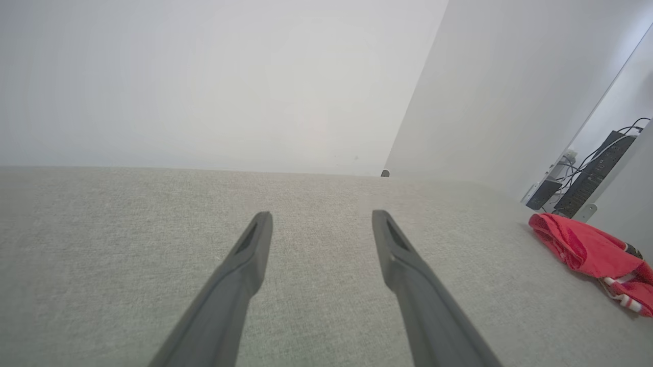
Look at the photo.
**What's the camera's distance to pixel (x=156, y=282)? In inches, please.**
6.9in

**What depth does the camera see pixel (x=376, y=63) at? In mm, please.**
569mm

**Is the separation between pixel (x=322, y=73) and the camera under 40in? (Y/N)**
Y

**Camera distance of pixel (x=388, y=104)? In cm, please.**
63.4cm

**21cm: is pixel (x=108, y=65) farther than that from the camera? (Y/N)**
Y

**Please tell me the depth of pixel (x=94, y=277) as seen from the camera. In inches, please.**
6.6in

